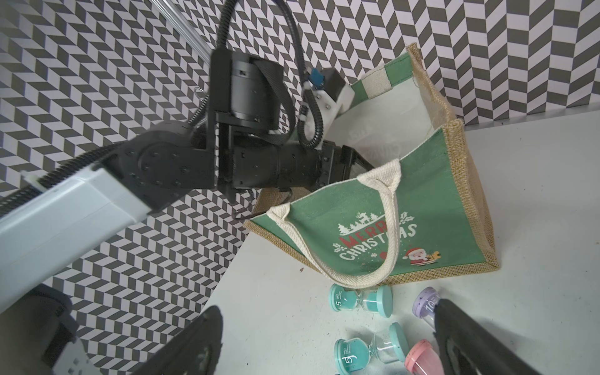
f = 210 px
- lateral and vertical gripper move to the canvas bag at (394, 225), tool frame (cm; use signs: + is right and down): [8, 3]
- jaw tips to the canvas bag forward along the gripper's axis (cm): 11
